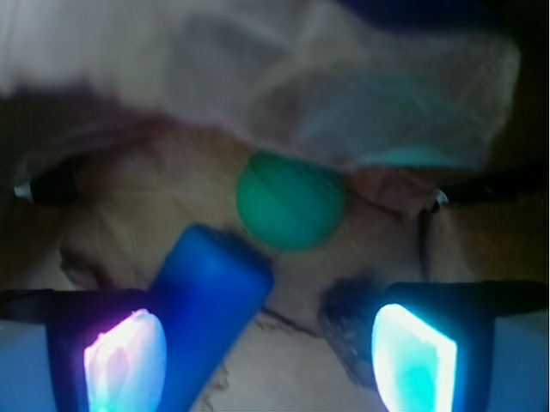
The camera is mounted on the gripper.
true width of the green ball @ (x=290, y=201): 3.9 centimetres
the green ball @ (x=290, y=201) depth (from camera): 9.8 centimetres
